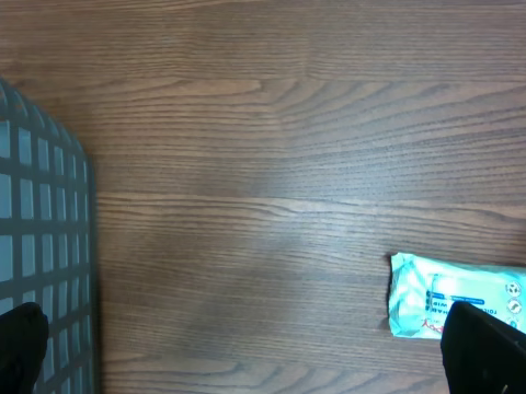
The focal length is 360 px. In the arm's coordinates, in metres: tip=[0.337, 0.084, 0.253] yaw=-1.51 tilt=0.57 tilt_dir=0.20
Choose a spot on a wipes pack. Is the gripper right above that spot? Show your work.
Wipes pack: pixel (433, 282)
Going straight down, the gripper lands at: (256, 261)
Error right in the picture ≈ 0.158 m
Error up in the picture ≈ -0.015 m
Picture right, in the arm's axes = (cos(yaw), sin(yaw)) = (cos(-1.51), sin(-1.51)) = (0.061, -0.998)
Picture up, in the arm's axes = (-sin(yaw), cos(yaw)) = (0.998, 0.061)
Move = error right × picture right + error up × picture up = 0.158 × (0.061, -0.998) + (-0.015) × (0.998, 0.061) = (-0.005, -0.159) m
New position = tip + move = (0.337, 0.084) + (-0.005, -0.159) = (0.332, -0.075) m
Distance to move = √((-0.005)² + (-0.159)²) = 0.159 m
Lined up (within 0.02 m)? 0.159 ≥ 0.02, so no
